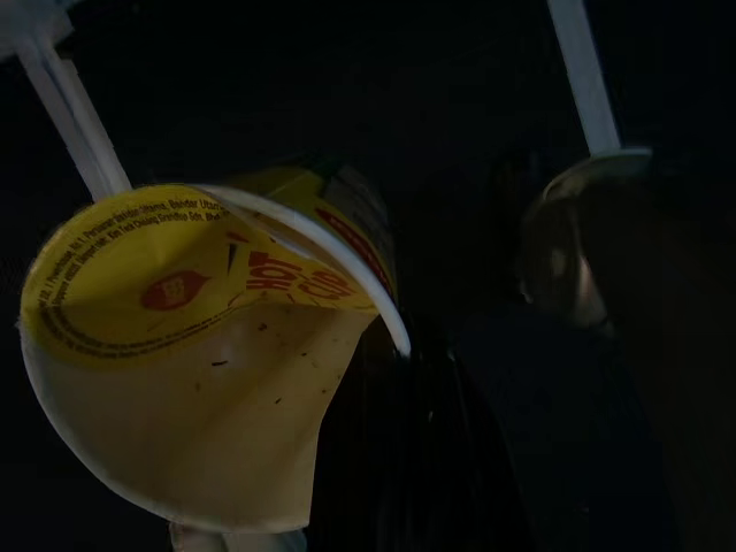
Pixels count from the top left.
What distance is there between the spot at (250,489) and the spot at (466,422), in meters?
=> 0.062
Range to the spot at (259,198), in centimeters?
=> 7.5
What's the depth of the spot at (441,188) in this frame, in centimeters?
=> 57.0
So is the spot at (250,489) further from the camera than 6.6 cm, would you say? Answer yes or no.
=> yes
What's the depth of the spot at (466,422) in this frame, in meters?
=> 0.069
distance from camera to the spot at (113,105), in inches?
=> 24.8
